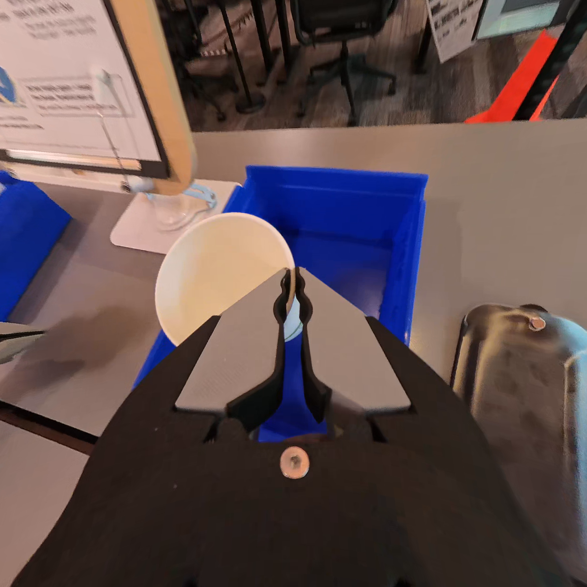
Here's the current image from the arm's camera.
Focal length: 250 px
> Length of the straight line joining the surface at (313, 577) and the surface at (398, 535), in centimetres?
1.5cm
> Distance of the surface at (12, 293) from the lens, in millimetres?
416mm
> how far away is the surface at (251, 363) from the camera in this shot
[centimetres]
7.6cm
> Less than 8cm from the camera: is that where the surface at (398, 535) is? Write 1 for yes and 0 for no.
1
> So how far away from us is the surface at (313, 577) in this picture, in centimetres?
3.7cm
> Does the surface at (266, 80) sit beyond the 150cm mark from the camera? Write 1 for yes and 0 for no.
1
